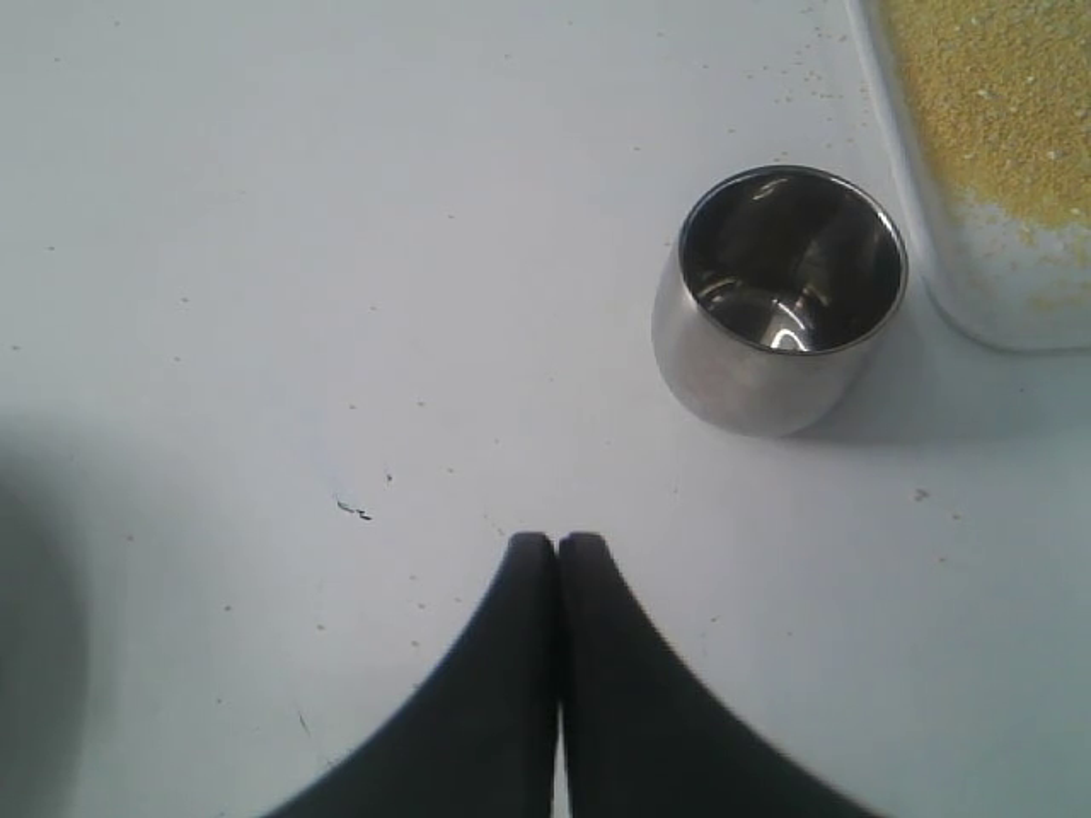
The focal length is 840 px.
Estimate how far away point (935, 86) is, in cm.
37.8
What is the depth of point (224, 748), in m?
0.265
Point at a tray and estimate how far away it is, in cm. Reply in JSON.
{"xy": [981, 299], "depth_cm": 32.9}
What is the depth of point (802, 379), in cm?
25.3
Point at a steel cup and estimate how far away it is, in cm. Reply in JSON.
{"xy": [759, 365], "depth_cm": 24.9}
